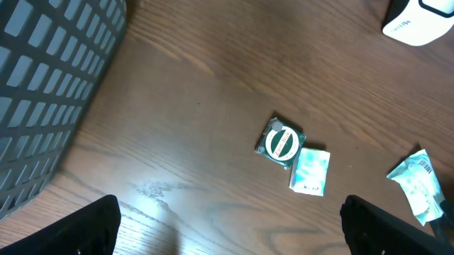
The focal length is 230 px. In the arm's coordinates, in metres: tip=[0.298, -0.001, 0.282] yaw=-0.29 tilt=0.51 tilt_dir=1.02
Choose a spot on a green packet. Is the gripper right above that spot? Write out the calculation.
Green packet: at (279, 144)
Spot straight below the gripper: (202, 154)
Gap right in the image: about 0.124 m
Gap up in the image: about 0.018 m
Image right, in the arm's axes = (cos(yaw), sin(yaw)) = (cos(-0.29), sin(-0.29)) = (0.958, -0.286)
Image up, in the arm's axes = (-sin(yaw), cos(yaw)) = (0.286, 0.958)
Move = gap right * image right + gap up * image up = 0.124 * (0.958, -0.286) + 0.018 * (0.286, 0.958) = (0.124, -0.018) m
Goal = tip + move = (0.298, -0.001) + (0.124, -0.018) = (0.422, -0.019) m
Distance to move = sqrt(0.124^2 + (-0.018)^2) = 0.125 m
Lined up (within 0.02 m)? 0.125 >= 0.02, so no
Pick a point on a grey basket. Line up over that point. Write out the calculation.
Grey basket: at (62, 35)
Spot straight below the gripper: (202, 154)
Gap right in the image: about -0.138 m
Gap up in the image: about 0.125 m
Image right, in the arm's axes = (cos(yaw), sin(yaw)) = (cos(-0.29), sin(-0.29)) = (0.958, -0.286)
Image up, in the arm's axes = (-sin(yaw), cos(yaw)) = (0.286, 0.958)
Move = gap right * image right + gap up * image up = -0.138 * (0.958, -0.286) + 0.125 * (0.286, 0.958) = (-0.096, 0.159) m
Goal = tip + move = (0.298, -0.001) + (-0.096, 0.159) = (0.202, 0.158) m
Distance to move = sqrt((-0.096)^2 + 0.159^2) = 0.186 m
Lined up before the move (within 0.02 m)? 0.186 >= 0.02, so no
